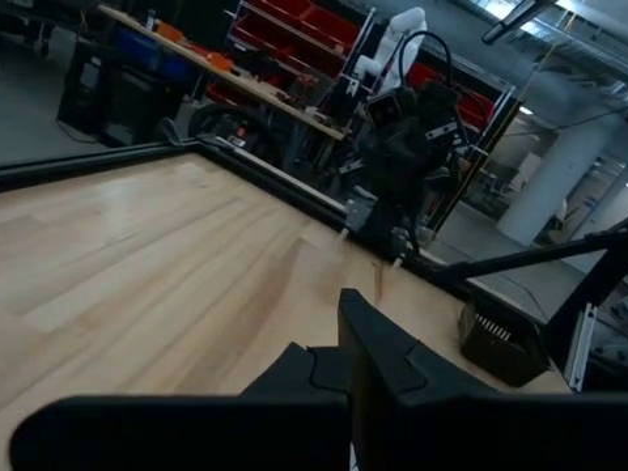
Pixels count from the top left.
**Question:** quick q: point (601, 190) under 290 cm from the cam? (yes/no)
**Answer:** No.

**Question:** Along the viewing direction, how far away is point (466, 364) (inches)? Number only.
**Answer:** 21.6

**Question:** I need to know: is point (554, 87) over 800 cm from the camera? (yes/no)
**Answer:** No.

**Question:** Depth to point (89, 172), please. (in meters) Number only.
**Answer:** 0.520

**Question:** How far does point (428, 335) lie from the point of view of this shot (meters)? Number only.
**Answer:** 0.568

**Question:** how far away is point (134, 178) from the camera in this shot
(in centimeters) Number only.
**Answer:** 56.7

